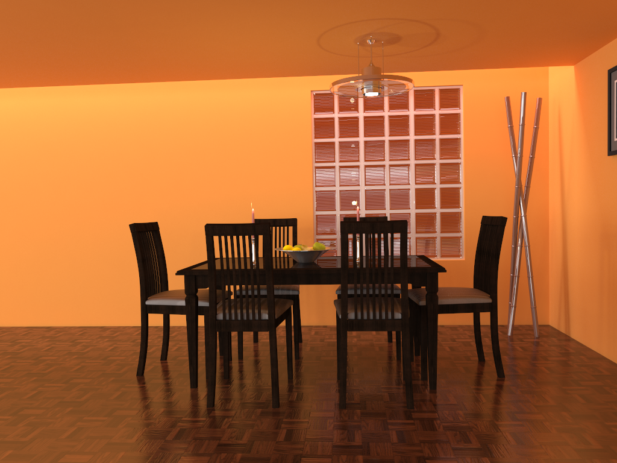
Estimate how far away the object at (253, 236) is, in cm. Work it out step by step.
Opposite edges: (252, 203), (253, 263)
True span ≈ 31.1 cm
Span in pixels = √((253 − 252)² + (263 − 203)²) = 60 px
Focal length ≈ 530 px
Distance from the camera = focal length × true span / span in pixels = 530 × 31.1 / 60 = 274.7 cm
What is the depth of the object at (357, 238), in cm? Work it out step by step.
Opposite edges: (358, 205), (358, 260)
True span ≈ 29.1 cm
Span in pixels = 260 − 205 = 55 px
Distance from the camera = focal length × true span / span in pixels = 530 × 29.1 / 55 = 280.4 cm
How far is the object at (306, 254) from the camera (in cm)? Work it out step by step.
Opposite edges: (280, 251), (332, 250)
True span ≈ 27.3 cm
Span in pixels = √((332 − 280)² + (251 − 250)²) = 52 px
Distance from the camera = focal length × true span / span in pixels = 530 × 27.3 / 52 = 278.2 cm
